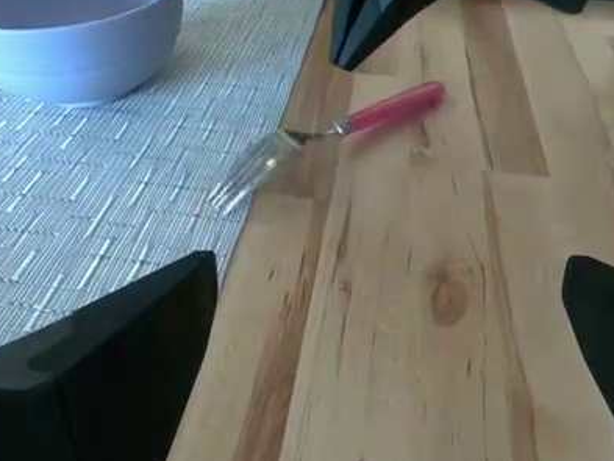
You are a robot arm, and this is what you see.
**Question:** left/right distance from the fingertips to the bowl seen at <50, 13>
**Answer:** 0.238 m left

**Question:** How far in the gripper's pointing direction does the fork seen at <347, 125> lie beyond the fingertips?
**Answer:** about 0.234 m

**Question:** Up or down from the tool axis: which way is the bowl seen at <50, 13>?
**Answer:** up

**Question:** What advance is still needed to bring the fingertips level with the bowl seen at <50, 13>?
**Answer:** about 0.299 m

